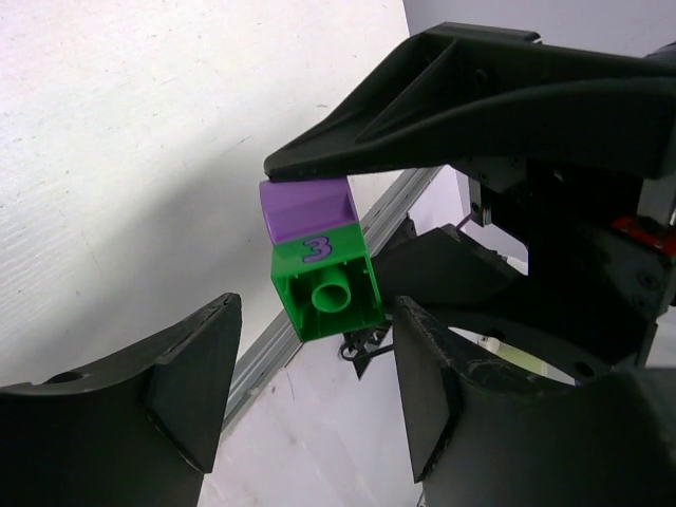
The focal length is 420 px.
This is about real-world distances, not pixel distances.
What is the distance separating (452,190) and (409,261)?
57.2 centimetres

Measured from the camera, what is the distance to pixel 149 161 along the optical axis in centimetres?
28.0

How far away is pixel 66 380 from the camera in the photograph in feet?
0.240

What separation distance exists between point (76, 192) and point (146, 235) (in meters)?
0.051

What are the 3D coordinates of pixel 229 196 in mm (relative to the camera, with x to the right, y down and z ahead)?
(-82, -49, 338)

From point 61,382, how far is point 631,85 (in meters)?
0.125

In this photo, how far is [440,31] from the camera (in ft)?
0.476

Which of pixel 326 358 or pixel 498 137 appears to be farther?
pixel 326 358

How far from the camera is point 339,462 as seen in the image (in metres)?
0.504

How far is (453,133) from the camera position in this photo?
11.9 centimetres

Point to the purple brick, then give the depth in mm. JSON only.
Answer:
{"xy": [305, 207], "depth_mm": 144}

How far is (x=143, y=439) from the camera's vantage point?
0.241ft

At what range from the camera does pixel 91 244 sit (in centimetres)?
25.4

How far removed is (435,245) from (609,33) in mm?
503

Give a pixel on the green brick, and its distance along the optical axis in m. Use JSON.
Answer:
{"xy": [323, 286], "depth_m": 0.137}

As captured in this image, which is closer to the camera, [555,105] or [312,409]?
[555,105]

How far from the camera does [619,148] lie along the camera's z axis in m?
0.094

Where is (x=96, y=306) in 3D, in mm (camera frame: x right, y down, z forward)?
(-147, 31, 260)

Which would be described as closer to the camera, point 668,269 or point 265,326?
point 668,269
